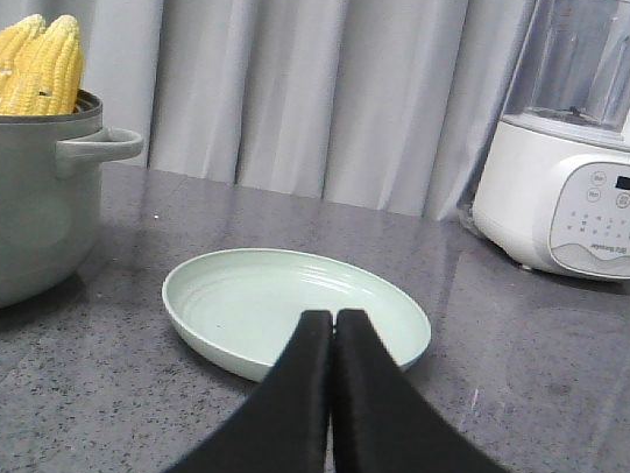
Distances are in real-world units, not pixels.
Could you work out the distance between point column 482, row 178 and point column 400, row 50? 0.212 metres
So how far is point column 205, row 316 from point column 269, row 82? 0.467 metres
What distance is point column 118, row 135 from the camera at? 0.426 metres
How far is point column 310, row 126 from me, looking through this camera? 0.810 metres
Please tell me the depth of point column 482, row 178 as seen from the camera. 0.782 metres
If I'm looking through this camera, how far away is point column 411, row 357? 0.389 metres
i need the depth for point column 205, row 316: 0.427 metres
